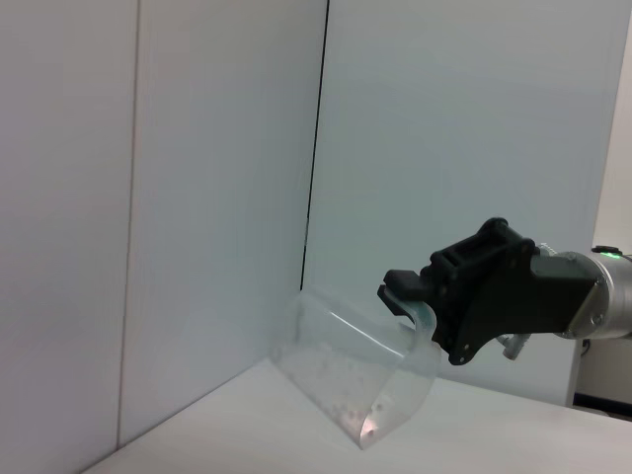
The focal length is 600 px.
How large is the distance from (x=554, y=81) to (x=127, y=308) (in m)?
0.590

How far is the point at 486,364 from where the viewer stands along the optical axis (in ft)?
2.805

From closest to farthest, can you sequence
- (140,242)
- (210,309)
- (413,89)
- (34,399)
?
(34,399), (140,242), (210,309), (413,89)

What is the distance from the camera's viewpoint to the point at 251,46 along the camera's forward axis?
729mm

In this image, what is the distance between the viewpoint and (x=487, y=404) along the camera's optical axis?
798 mm

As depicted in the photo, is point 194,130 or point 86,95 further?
point 194,130

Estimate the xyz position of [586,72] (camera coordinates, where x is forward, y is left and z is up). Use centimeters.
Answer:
(76.0, -34.6, 20.9)

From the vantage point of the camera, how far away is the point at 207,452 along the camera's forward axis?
615 millimetres

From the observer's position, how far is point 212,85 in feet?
2.190

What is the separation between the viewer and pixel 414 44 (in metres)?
0.851

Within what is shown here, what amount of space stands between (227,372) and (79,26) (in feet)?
1.535

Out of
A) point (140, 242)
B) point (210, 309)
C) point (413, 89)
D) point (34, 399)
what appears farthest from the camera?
point (413, 89)

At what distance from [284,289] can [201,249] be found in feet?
0.814

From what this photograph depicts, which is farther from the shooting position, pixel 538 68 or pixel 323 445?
pixel 538 68

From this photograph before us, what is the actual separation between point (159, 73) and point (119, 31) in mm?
62

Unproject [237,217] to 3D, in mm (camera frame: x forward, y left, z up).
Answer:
(756, 91, 28)

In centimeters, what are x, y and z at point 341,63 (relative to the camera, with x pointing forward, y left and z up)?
(90.0, -4.7, 26.3)

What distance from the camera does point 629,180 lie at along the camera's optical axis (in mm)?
2448

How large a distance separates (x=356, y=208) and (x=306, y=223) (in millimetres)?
89

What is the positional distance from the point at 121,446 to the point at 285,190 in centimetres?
41.0

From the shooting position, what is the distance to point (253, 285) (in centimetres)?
82.1

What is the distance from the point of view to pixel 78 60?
1.624 feet

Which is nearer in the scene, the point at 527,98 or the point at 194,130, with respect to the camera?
the point at 194,130
